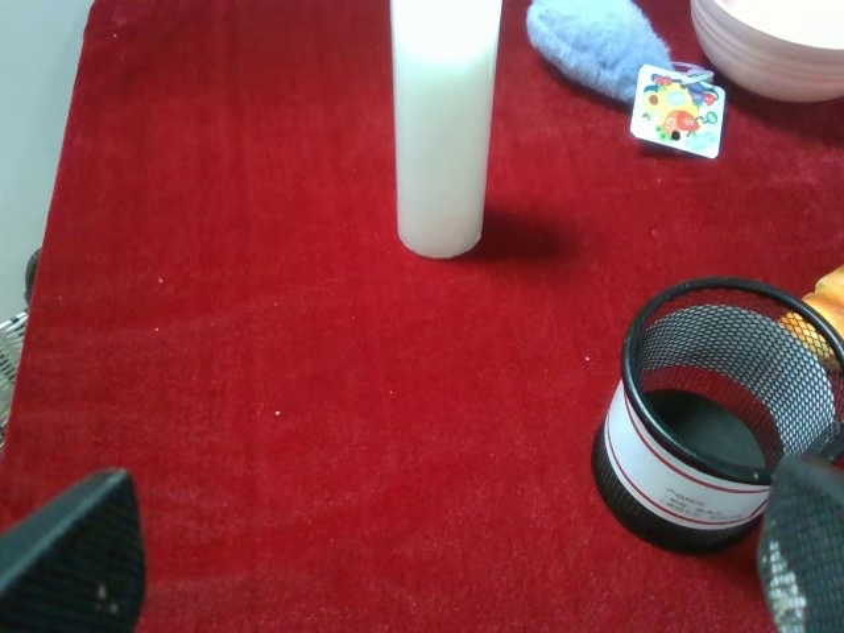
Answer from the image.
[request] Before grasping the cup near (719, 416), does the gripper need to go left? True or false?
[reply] False.
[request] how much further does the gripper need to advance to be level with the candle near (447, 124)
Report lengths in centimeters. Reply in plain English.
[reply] The gripper's remaining advance to be level with the candle near (447, 124) is 27.6 cm.
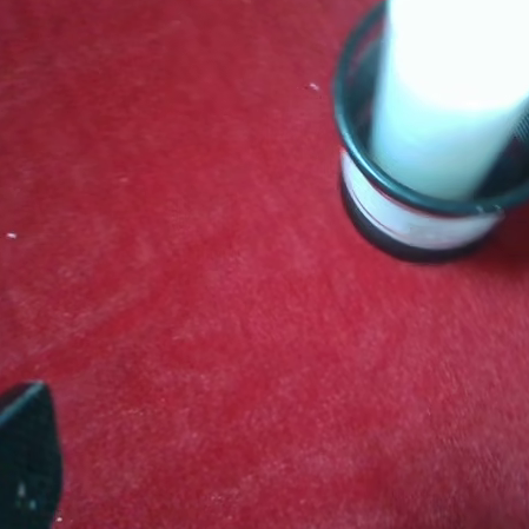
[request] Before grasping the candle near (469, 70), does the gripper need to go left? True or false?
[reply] False.
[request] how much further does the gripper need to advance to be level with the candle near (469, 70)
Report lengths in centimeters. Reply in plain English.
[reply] The gripper's remaining advance to be level with the candle near (469, 70) is 9.9 cm.
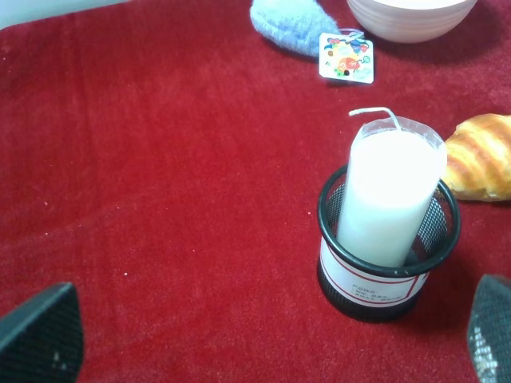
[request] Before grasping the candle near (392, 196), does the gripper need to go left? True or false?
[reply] False.
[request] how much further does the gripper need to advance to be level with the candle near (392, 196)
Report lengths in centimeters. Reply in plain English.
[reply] The gripper's remaining advance to be level with the candle near (392, 196) is 13.4 cm.
